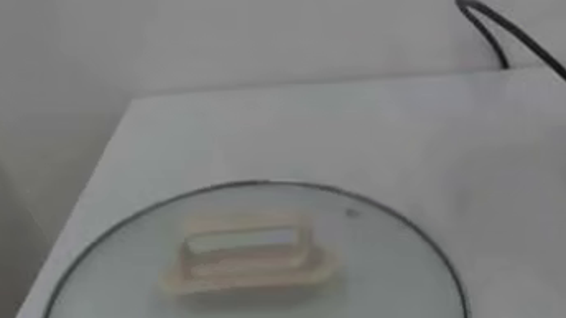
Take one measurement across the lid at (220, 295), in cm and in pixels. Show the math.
Physical size ≈ 28.2 cm
Edge pixels: (55, 295), (463, 295)
Apparent size = 463 - 55 = 408 px
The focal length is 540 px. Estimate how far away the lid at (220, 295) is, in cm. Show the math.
Distance from the camera = focal length * physical size / apparent size = 540 * 28.2 / 408 = 37.3 cm
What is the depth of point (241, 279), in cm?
34.0
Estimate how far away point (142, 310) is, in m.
0.37
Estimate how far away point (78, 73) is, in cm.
65.5
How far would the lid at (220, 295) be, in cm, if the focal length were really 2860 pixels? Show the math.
Distance from the camera = focal length * physical size / apparent size = 2860 * 28.2 / 408 = 197.7 cm
